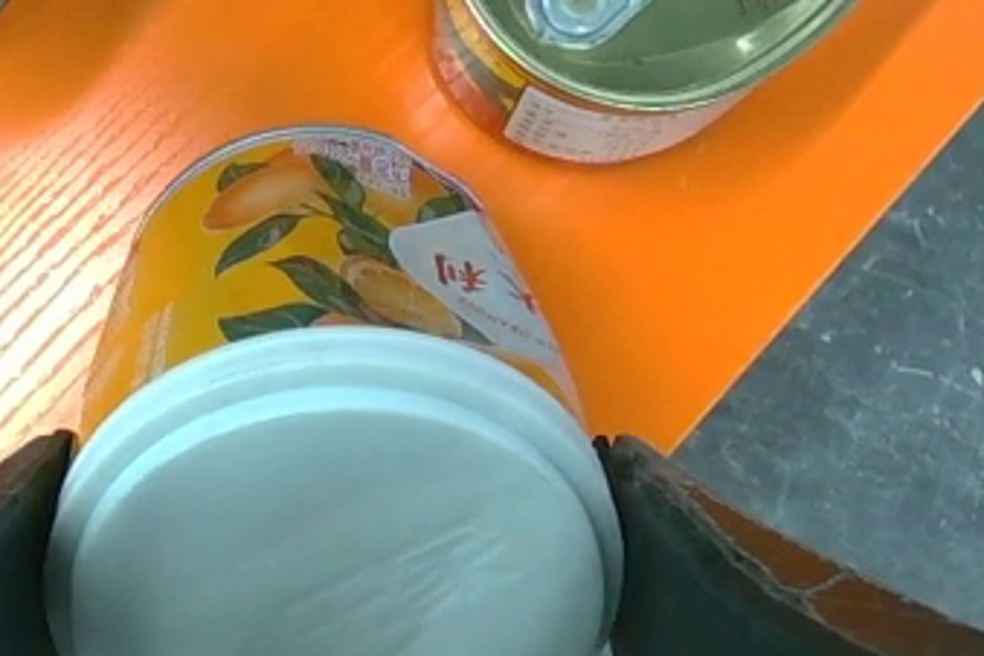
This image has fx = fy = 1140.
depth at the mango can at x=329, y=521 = 117 mm
